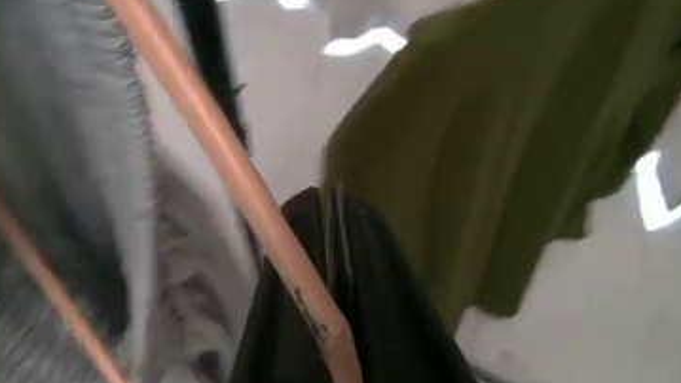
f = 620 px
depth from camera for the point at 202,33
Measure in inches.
24.3 inches from the camera.
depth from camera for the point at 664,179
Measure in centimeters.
Roughly 133.9 centimeters.
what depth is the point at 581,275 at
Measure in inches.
Somewhere near 49.2 inches.
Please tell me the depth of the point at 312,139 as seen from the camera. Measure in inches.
It's 56.9 inches away.
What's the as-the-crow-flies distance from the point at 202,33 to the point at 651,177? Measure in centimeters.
110.7 centimeters or so.
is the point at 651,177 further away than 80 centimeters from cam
yes
